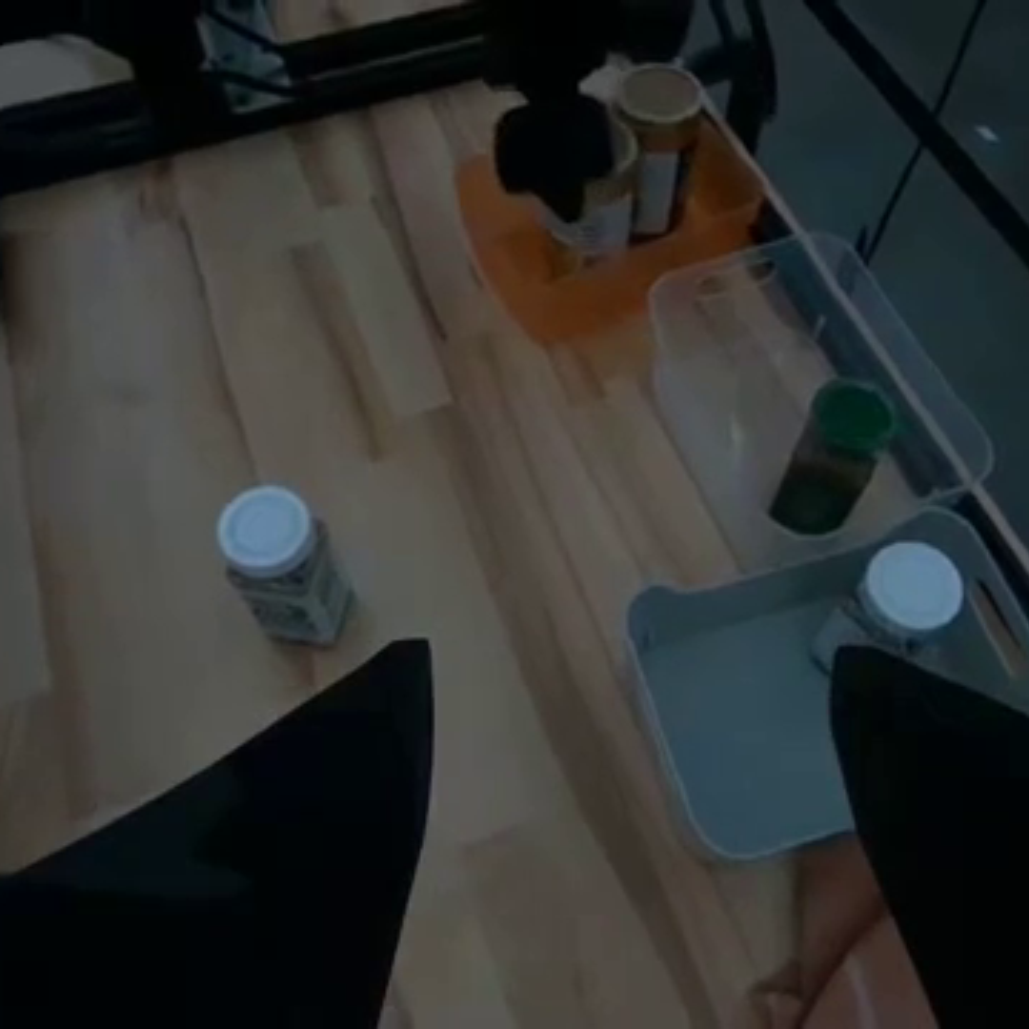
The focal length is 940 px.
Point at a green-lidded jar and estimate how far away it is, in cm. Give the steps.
Position in the image: (847, 433)
Endpoints: (798, 445), (870, 474)
Size in the image = sqrt((870 - 798)**2 + (474 - 445)**2) = 78 px
Physical size ~ 4.0 cm
Depth = focal length * physical size / size in the image = 940 * 4.0 / 78 = 48.2 cm
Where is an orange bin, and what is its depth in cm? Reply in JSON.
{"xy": [567, 304], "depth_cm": 63.0}
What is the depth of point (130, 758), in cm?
50.3
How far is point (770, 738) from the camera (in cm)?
51.0
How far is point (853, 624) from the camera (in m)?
0.478
